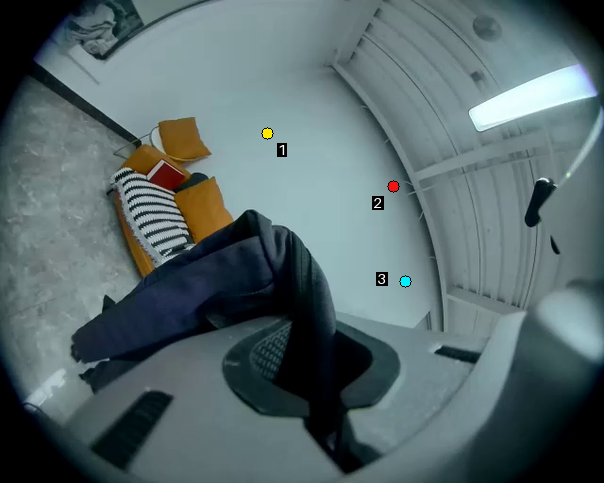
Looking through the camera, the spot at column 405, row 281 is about 1.75 m away.
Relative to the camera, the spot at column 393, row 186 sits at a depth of 1.61 m.
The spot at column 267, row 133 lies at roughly 1.26 m from the camera.
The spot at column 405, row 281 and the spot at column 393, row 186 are 1.32 m apart.
